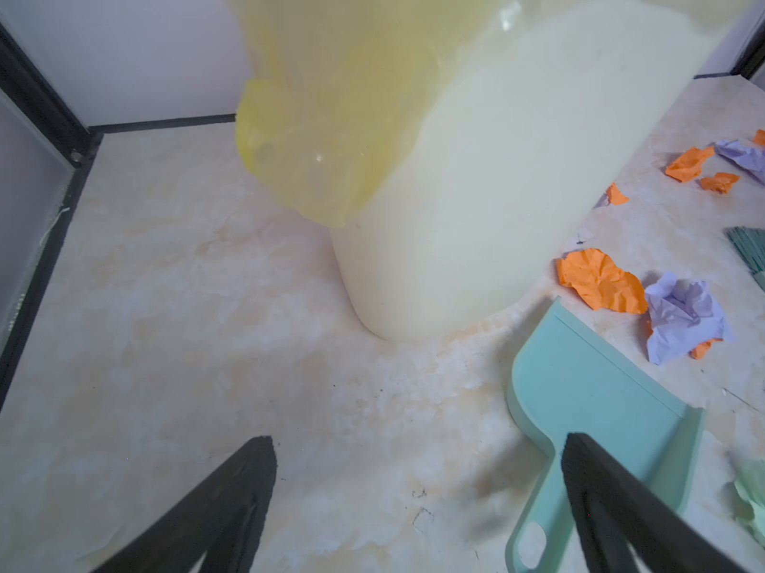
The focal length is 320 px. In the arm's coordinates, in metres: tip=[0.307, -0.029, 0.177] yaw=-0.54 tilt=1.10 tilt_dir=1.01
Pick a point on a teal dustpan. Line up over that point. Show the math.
Teal dustpan: at (578, 388)
Spot straight below the gripper: (403, 499)
Offset right in the image ~ 0.151 m
Offset up in the image ~ 0.074 m
Image right, in the arm's axes = (cos(yaw), sin(yaw)) = (cos(-0.54), sin(-0.54)) = (0.858, -0.514)
Image up, in the arm's axes = (-sin(yaw), cos(yaw)) = (0.514, 0.858)
Move = offset right * image right + offset up * image up = 0.151 * (0.858, -0.514) + 0.074 * (0.514, 0.858) = (0.168, -0.014) m
Target = tip + move = (0.307, -0.029) + (0.168, -0.014) = (0.475, -0.043) m
Length of the move = sqrt(0.168**2 + (-0.014)**2) = 0.169 m
Lined up before the move (within 0.02 m)? 0.169 >= 0.02, so no
